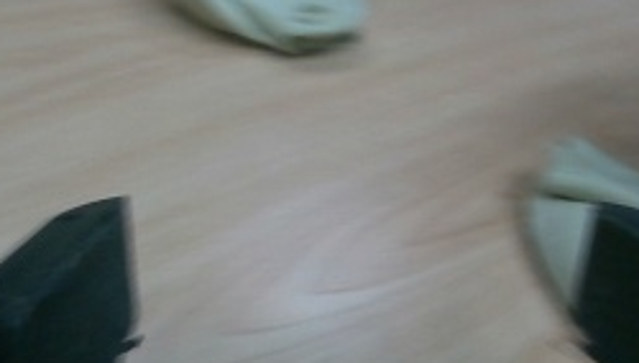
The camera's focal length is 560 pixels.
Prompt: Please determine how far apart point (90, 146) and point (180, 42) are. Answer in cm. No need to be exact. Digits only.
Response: 7

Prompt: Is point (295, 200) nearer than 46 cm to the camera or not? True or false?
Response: true

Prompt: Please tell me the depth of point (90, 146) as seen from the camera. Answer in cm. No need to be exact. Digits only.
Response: 18

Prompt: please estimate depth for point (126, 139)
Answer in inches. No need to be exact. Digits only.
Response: 7

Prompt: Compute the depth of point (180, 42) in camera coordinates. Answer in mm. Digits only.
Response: 236

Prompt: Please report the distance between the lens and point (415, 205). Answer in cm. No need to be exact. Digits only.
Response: 19

